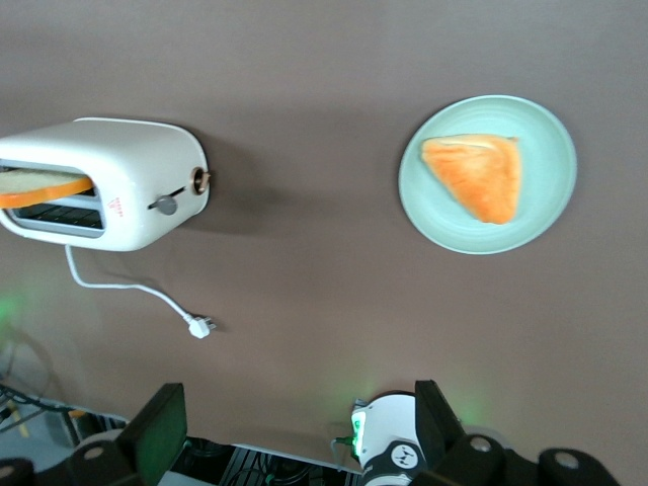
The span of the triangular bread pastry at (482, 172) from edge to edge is 0.097 meters.
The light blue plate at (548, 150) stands 0.018 meters high.
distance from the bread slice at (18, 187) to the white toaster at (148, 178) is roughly 0.123 meters
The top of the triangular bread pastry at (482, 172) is 0.043 meters above the tabletop.
